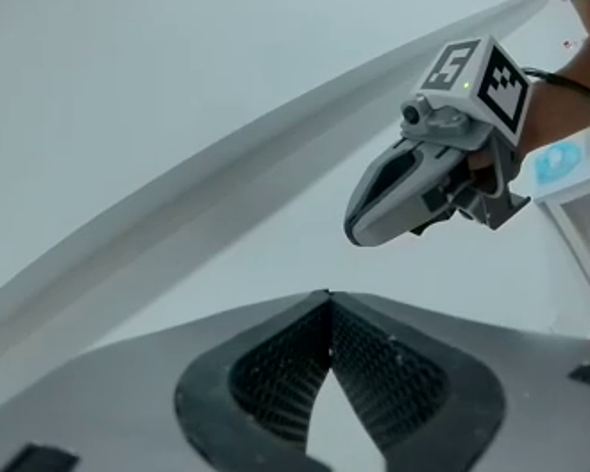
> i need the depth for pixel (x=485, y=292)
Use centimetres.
69.9
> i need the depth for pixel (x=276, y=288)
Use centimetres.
61.9
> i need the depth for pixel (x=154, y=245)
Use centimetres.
57.8
